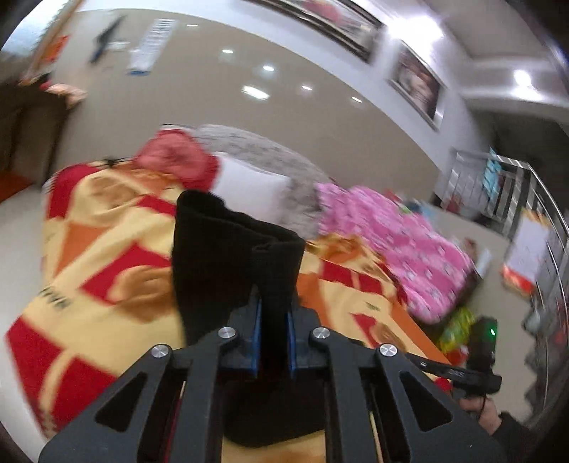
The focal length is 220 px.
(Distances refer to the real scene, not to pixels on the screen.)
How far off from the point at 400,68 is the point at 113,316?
95.62 inches

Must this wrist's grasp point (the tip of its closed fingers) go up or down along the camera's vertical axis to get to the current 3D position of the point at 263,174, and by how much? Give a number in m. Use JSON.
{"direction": "up", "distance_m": 0.330}

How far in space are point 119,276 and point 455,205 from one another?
2.771 m

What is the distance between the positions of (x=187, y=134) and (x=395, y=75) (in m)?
1.863

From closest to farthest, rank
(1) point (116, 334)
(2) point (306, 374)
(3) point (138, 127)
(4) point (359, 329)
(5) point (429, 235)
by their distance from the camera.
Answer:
(2) point (306, 374), (1) point (116, 334), (4) point (359, 329), (5) point (429, 235), (3) point (138, 127)

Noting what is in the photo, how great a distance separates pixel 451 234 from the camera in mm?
1551

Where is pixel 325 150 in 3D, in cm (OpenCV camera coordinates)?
(38.0, -60.1, 149.6)

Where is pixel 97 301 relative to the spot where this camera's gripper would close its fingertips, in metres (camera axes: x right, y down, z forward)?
(-0.201, 0.044, 0.052)

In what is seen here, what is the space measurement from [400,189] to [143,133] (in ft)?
7.112

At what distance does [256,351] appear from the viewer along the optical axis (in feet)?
0.241

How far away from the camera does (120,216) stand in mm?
429

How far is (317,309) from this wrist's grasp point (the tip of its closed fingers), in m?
0.316

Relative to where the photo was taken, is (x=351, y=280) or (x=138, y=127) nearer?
(x=351, y=280)

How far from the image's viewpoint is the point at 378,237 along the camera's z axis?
4.171 feet

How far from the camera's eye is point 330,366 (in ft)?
0.199

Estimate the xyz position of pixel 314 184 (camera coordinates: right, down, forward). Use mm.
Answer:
(238, -281, 1243)

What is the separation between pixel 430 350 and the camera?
0.382m

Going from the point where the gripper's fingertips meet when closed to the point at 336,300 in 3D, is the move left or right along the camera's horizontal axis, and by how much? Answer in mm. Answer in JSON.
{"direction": "right", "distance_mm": 148}

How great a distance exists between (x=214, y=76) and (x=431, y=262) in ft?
5.619

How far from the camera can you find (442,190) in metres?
1.929

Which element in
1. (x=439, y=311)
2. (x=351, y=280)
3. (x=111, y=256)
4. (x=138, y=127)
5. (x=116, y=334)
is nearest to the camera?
(x=116, y=334)

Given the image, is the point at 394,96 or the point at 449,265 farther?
the point at 394,96

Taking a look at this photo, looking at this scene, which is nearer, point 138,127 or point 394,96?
point 138,127

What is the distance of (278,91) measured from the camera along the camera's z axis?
4.225 feet

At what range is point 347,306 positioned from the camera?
0.477 m

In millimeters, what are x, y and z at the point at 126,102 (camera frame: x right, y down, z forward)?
(-1027, -910, 1066)

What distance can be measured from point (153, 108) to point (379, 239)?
1.715 meters
